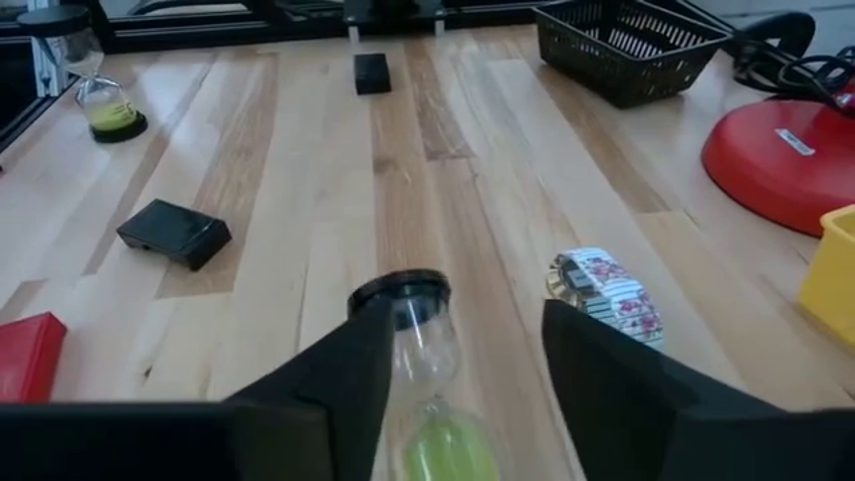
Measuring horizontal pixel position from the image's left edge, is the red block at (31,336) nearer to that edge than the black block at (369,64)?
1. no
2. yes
2. yes
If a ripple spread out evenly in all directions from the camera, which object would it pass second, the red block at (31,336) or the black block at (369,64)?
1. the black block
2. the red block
1. the black block
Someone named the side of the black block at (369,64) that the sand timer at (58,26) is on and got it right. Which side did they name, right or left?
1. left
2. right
1. left
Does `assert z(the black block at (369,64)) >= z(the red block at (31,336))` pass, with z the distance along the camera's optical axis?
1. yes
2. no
1. yes
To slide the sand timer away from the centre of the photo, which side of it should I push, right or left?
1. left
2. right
2. right
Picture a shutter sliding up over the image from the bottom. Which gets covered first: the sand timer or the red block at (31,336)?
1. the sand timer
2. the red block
2. the red block
